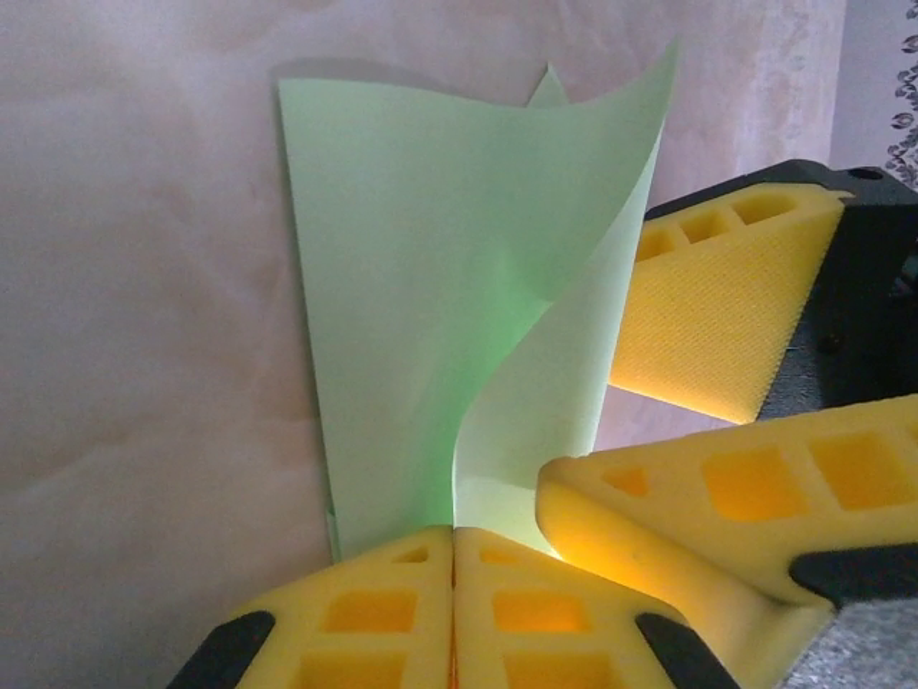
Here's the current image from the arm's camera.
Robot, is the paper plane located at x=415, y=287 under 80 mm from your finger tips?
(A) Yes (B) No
A
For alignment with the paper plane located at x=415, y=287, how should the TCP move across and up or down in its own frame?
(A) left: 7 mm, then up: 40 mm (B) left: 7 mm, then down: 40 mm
A
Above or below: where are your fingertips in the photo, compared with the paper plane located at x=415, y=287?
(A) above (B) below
B
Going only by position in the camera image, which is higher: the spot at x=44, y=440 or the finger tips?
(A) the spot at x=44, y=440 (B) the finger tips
A
